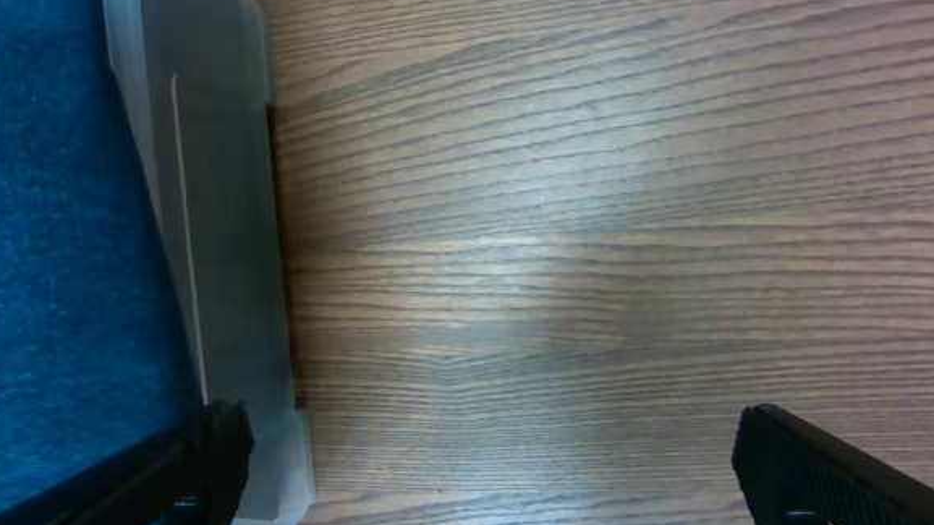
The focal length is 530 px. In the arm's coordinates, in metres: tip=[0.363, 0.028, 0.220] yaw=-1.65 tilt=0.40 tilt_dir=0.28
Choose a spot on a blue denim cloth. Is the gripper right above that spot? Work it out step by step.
Blue denim cloth: at (84, 367)
Where the gripper would land: (549, 275)
Gap right in the image ≈ -0.167 m
Gap up in the image ≈ -0.020 m
Image right, in the arm's axes = (cos(yaw), sin(yaw)) = (cos(-1.65), sin(-1.65)) = (-0.079, -0.997)
Image up, in the arm's axes = (-sin(yaw), cos(yaw)) = (0.997, -0.079)
Move = gap right · image right + gap up · image up = -0.167 · (-0.079, -0.997) + (-0.020) · (0.997, -0.079) = (-0.007, 0.168) m
Goal = tip + move = (0.363, 0.028) + (-0.007, 0.168) = (0.356, 0.196) m
Distance to move = √((-0.007)² + 0.168²) = 0.168 m
Lined up (within 0.02 m)? 0.168 ≥ 0.02, so no
